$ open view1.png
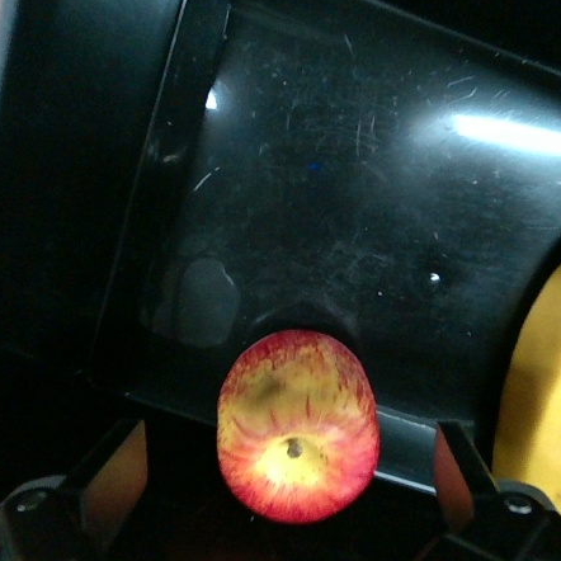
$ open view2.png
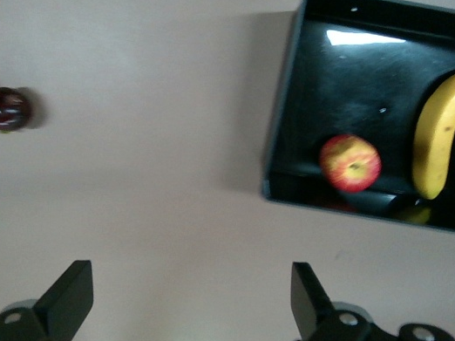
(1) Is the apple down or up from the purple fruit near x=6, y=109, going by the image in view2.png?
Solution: Down.
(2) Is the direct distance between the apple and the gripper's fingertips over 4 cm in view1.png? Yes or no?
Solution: No.
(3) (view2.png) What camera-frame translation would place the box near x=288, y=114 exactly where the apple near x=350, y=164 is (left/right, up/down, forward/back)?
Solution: Right 6.7 cm, down 6.8 cm and back 5.4 cm.
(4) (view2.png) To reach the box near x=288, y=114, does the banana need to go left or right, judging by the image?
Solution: Left.
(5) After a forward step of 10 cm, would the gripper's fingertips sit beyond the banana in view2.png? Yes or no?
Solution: No.
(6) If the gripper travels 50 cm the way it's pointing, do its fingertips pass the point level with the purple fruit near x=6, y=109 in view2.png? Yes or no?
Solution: Yes.
